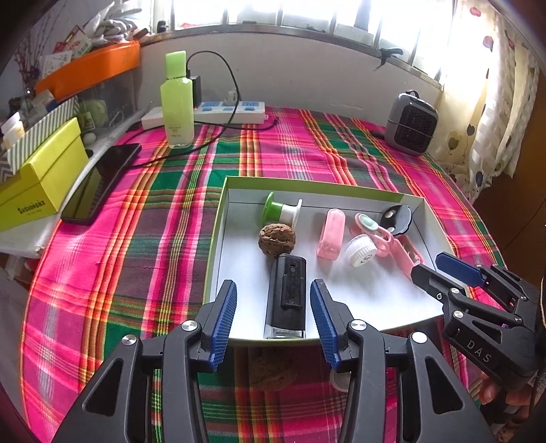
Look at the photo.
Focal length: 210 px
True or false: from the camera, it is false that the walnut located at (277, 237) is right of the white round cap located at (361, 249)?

true

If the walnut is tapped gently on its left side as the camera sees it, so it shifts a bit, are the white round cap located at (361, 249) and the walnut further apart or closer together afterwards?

closer together

